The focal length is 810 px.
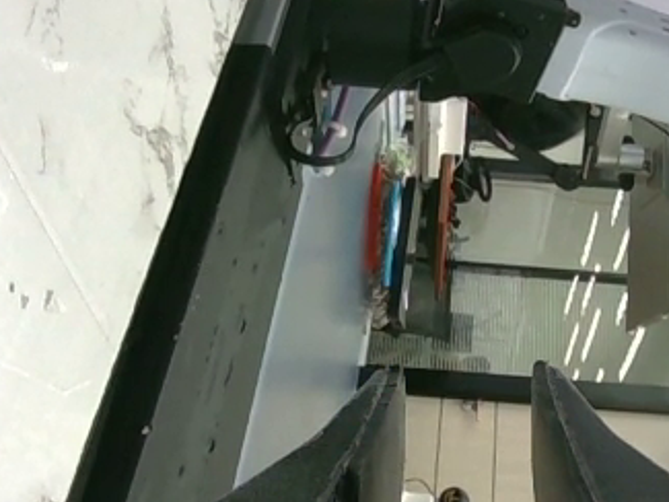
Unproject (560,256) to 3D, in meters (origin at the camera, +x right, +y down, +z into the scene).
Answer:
(1.353, 0.030, 4.696)

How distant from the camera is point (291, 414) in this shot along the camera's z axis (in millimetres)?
534

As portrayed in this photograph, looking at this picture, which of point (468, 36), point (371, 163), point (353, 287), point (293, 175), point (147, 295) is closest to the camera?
point (147, 295)

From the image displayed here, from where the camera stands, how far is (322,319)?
24.90 inches

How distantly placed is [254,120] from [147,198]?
0.429 ft

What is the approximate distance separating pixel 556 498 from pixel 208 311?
276 millimetres

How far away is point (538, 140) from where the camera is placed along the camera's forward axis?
49.6 cm

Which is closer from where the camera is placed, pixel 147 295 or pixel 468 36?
pixel 147 295

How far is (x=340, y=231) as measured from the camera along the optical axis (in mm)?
702

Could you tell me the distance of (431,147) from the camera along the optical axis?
1520 mm

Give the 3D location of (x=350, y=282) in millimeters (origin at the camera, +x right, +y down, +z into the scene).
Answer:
(18, 31, 782)

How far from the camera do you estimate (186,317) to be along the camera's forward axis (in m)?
0.33

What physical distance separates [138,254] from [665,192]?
2.930 ft

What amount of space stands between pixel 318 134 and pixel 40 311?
12.43 inches

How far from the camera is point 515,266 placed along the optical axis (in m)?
4.64

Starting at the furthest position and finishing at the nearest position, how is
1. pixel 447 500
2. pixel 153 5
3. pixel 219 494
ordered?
1. pixel 447 500
2. pixel 219 494
3. pixel 153 5

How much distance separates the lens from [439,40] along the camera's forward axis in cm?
45.3

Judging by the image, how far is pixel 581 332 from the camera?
4.39m

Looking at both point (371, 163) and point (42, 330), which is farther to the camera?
point (371, 163)

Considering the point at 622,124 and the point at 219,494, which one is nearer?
the point at 219,494

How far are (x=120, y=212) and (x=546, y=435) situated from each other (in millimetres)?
191

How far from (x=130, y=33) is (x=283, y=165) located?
19.8 centimetres

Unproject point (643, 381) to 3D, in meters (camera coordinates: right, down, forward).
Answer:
(1.704, 0.725, 4.243)
